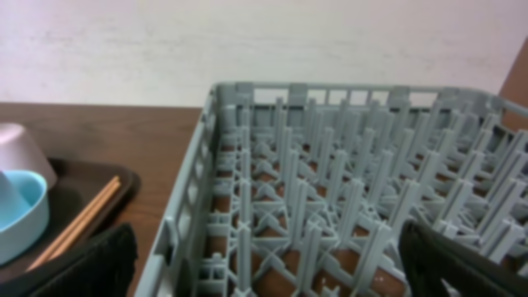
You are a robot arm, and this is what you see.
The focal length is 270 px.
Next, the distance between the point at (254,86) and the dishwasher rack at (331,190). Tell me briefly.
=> About 9 inches.
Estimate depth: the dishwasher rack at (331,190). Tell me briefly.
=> The camera is 13 inches from the dishwasher rack at (331,190).
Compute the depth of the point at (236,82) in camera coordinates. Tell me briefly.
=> The camera is 18 inches from the point at (236,82).
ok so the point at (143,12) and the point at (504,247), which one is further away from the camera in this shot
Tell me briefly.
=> It would be the point at (143,12).
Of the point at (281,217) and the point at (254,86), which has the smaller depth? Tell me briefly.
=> It looks like the point at (281,217) is nearer.
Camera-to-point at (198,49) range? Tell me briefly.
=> The camera is 21 inches from the point at (198,49).
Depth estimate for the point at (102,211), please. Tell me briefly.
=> The camera is 13 inches from the point at (102,211).
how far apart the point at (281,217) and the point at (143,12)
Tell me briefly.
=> My estimate is 18 inches.
